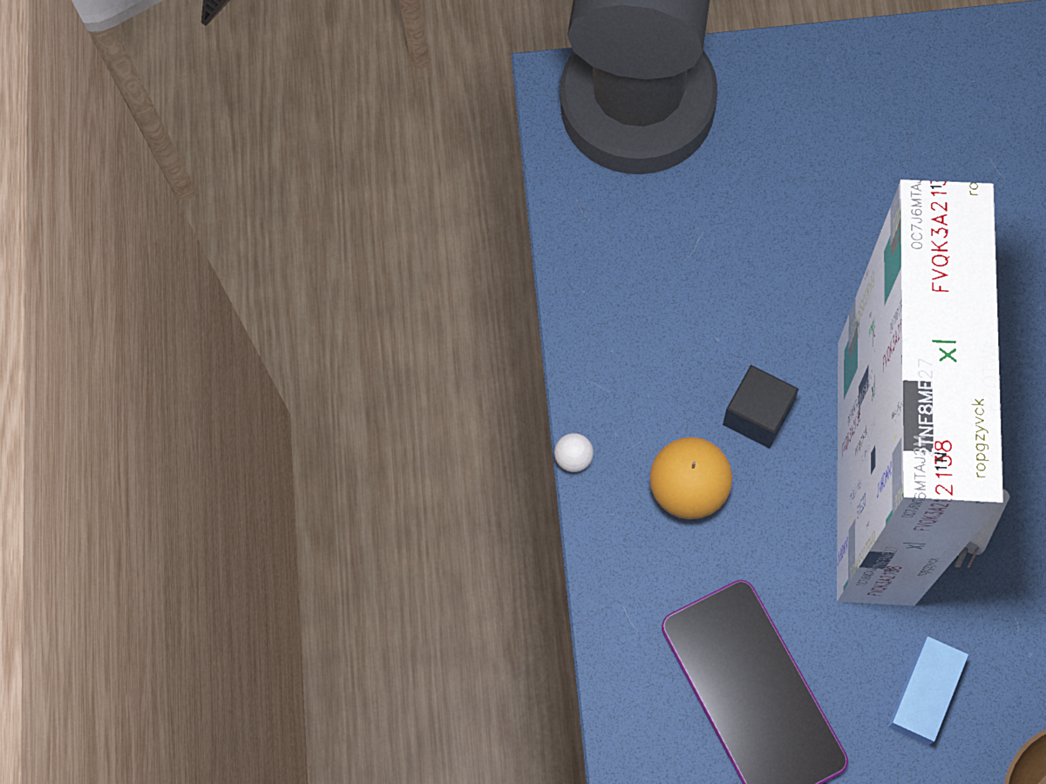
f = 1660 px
Which is nearest the camera out of the box at column 919, row 395 and the phone at column 753, row 689?
The box.
How far back from the lens is the spot at column 614, row 158?
Roughly 1.31 metres.
Estimate the distance between the camera and the spot at column 1008, row 314.
Roughly 1.28 metres.
For my depth test, please say which of the spot at column 479, row 533 and the spot at column 836, row 515 is the farther object.
The spot at column 479, row 533.
Guess how far the ball at column 573, row 452 is from the lens.
Roughly 1.22 metres.
Estimate depth: the block at column 927, row 691.
Roughly 1.16 metres.
